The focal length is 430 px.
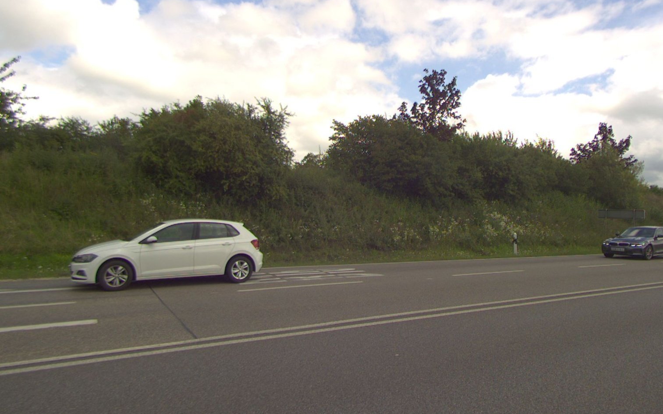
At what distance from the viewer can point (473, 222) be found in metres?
24.0

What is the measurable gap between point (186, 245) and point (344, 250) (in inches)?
366

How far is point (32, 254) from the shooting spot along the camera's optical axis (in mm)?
13216

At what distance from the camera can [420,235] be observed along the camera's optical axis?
20.9 meters

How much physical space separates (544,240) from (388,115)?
11.4m

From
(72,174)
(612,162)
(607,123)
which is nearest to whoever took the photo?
(72,174)

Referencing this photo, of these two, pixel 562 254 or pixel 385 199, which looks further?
pixel 385 199

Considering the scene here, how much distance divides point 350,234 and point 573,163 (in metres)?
23.3

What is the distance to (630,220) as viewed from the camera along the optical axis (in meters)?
33.0

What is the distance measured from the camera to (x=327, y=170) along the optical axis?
24706 millimetres

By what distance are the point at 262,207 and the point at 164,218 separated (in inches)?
158

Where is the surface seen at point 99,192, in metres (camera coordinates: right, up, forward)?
(-8.76, 0.55, 16.65)

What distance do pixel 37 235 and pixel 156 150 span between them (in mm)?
5448

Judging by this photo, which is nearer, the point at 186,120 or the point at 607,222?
the point at 186,120

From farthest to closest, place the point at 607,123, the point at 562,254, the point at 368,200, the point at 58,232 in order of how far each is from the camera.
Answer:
the point at 607,123
the point at 368,200
the point at 562,254
the point at 58,232

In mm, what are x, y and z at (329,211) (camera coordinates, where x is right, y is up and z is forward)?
(-71, -205, 19951)

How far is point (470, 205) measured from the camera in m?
24.9

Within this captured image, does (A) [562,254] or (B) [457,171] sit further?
(B) [457,171]

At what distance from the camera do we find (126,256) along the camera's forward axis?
354 inches

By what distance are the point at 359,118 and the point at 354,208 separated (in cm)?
693

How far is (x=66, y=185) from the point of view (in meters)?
16.3

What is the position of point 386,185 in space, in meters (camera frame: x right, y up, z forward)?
(2.97, 1.14, 23.18)

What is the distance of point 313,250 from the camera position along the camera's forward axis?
17477 millimetres
